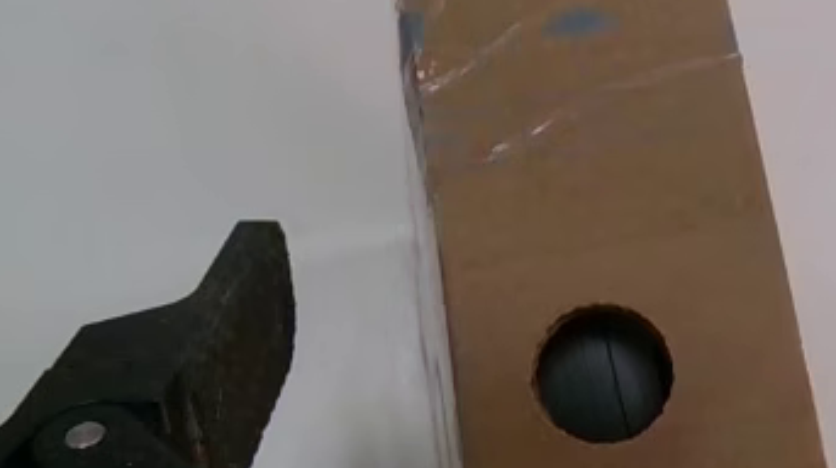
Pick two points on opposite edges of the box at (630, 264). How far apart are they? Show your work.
True span ≈ 4.8 cm
Endpoints: (443, 286), (777, 248)
Apparent span = √((777 − 443)² + (286 − 248)²) = 336 px
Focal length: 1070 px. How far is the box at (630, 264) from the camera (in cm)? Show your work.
Depth = focal length × true span / apparent span = 1070 × 4.8 / 336 = 15.3 cm
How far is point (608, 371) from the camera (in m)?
0.150
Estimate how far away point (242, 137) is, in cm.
38.7
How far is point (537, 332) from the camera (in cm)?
14.6
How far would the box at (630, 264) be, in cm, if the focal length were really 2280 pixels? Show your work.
Depth = focal length × true span / apparent span = 2280 × 4.8 / 336 = 32.6 cm
